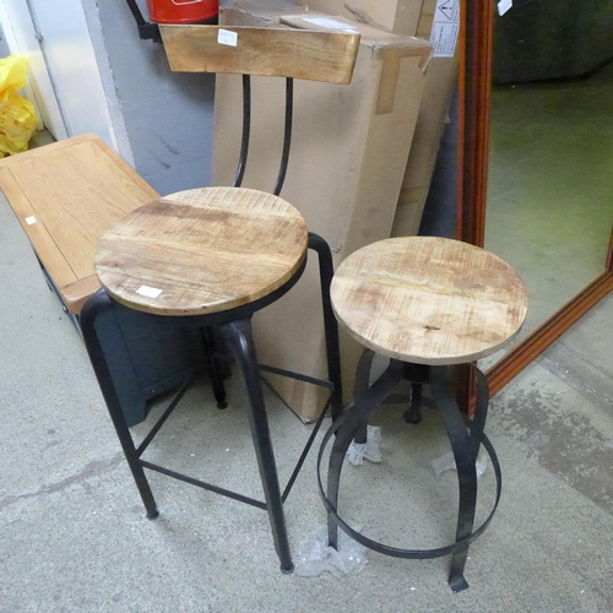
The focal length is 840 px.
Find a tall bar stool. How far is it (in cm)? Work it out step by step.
Location: (221, 254)
Edges: (155, 515), (254, 30)
Size in pixels = sqrt((254 - 155)^2 + (515 - 30)^2) = 495 px
Real size: about 89.0 cm
Depth = focal length * real size / size in pixels = 840 * 89.0 / 495 = 151.0 cm
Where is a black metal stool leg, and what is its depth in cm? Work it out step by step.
Location: (260, 434)
Edges: (238, 321), (287, 571)
Size in pixels = sqrt((287 - 238)^2 + (571 - 321)^2) = 255 px
Real size: about 44.5 cm
Depth = focal length * real size / size in pixels = 840 * 44.5 / 255 = 146.6 cm
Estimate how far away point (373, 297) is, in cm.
143.5
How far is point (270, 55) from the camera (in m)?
1.625
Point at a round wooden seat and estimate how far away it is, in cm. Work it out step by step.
Location: (202, 251)
Edges: (97, 269), (305, 232)
Size in pixels = sqrt((305 - 97)^2 + (269 - 232)^2) = 211 px
Real size: about 37.3 cm
Depth = focal length * real size / size in pixels = 840 * 37.3 / 211 = 148.5 cm
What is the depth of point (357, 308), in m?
1.414
